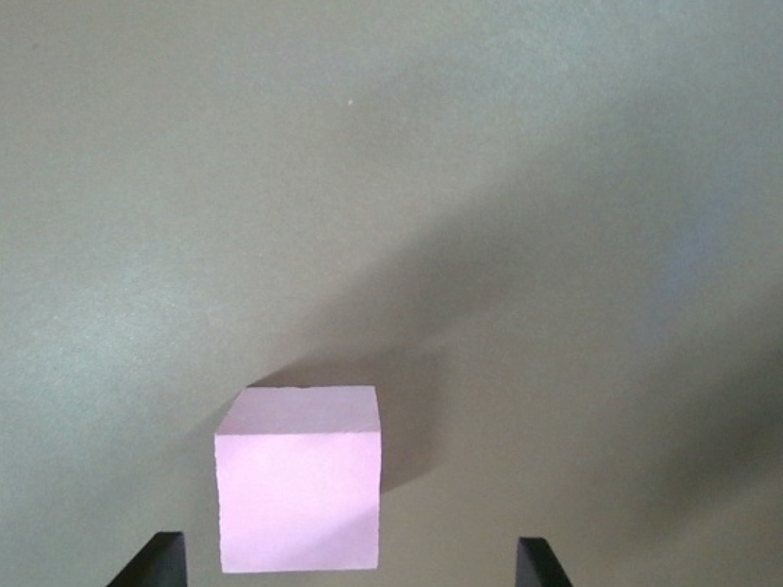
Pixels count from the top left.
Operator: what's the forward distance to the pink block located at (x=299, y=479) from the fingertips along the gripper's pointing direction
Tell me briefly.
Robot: Roughly 5 centimetres ahead of the tips.
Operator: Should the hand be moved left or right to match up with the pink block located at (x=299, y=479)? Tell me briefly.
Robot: Looks like left.
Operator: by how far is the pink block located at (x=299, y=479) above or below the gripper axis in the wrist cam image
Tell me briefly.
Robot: 1 centimetre up in the tool frame.
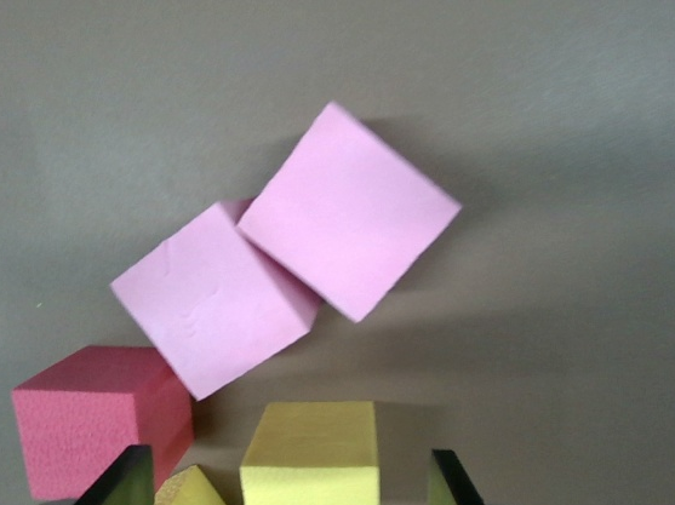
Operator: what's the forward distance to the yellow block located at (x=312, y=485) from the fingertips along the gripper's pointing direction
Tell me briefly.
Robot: Roughly 4 centimetres ahead of the tips.
